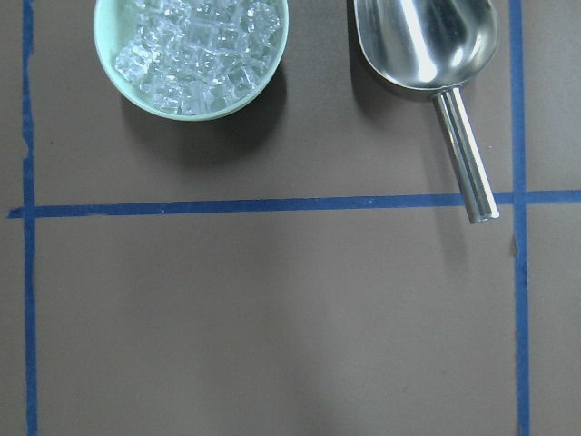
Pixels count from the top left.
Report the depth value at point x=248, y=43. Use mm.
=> 306
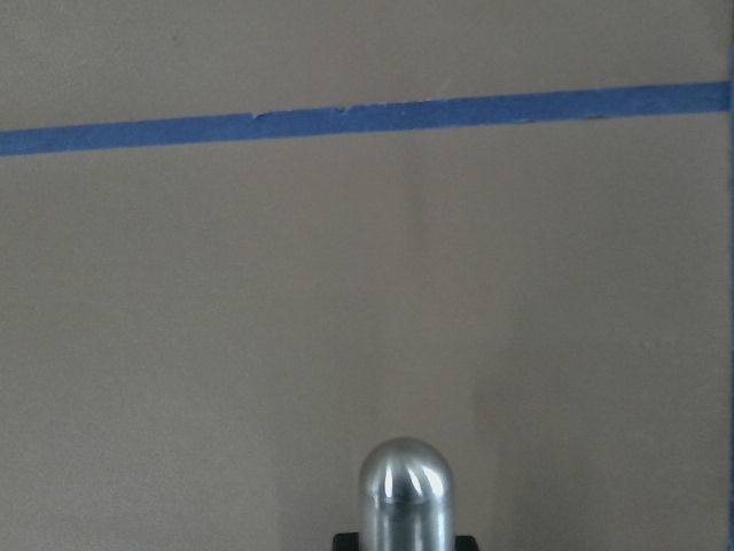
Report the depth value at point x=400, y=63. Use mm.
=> 188
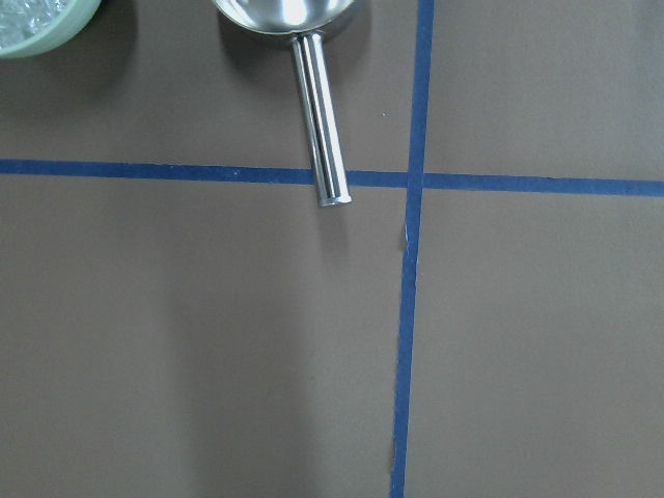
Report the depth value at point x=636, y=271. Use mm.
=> 313
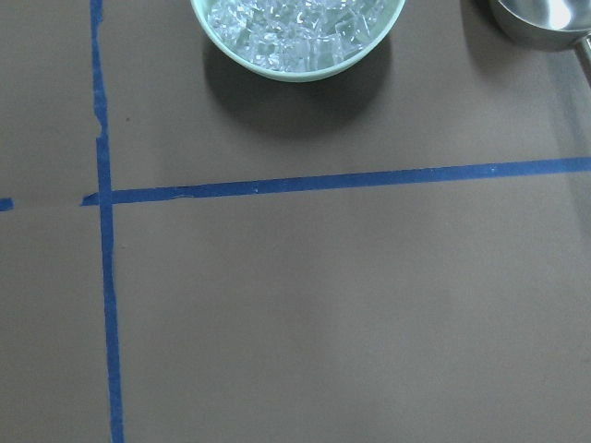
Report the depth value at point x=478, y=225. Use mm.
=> 303
